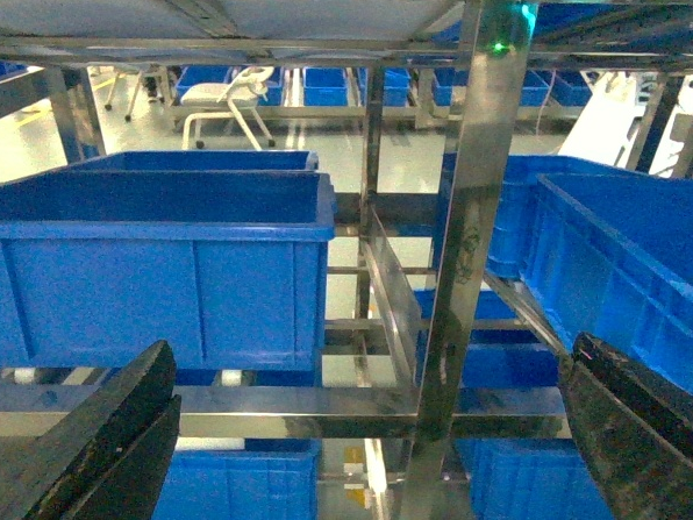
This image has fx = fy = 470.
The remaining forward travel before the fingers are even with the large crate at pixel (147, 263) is 32 cm.
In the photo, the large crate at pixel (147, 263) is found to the left of the gripper.
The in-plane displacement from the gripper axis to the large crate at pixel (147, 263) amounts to 19 cm left and 18 cm down.
